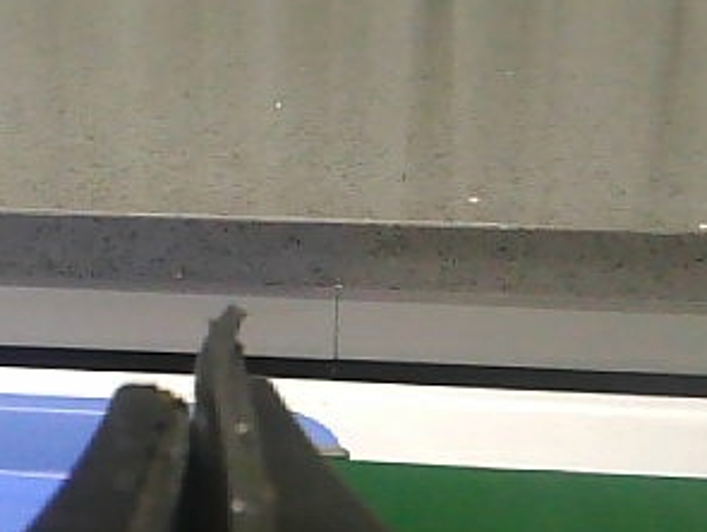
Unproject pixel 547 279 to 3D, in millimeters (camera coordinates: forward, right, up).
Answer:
(618, 97, -6)

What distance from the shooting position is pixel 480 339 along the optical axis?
637 mm

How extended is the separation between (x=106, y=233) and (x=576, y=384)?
26.0 centimetres

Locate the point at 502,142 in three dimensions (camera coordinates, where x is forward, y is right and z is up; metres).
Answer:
(0.719, 0.088, 0.074)

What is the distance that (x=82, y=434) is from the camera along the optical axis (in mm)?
548

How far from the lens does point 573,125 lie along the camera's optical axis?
747 millimetres

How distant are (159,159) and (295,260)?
0.121 metres

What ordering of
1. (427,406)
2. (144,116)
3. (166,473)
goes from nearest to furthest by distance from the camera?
(166,473) → (427,406) → (144,116)

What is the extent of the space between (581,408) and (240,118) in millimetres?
277

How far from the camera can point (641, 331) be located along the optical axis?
0.630 m

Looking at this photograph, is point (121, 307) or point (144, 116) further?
point (144, 116)

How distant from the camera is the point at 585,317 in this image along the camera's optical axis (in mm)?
628

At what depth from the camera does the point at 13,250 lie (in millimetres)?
611

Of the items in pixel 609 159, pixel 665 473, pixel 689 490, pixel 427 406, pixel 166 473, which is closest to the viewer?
pixel 166 473

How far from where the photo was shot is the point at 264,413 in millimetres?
107

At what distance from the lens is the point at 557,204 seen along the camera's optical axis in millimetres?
632

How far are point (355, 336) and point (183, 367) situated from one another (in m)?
0.097

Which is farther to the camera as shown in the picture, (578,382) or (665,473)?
(578,382)

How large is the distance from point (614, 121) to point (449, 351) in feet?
0.676

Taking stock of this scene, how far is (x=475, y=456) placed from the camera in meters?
0.588

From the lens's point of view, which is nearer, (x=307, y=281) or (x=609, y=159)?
(x=307, y=281)

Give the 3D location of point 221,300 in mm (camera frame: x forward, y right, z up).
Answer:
(627, -70, -19)

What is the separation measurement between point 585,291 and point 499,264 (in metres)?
0.045
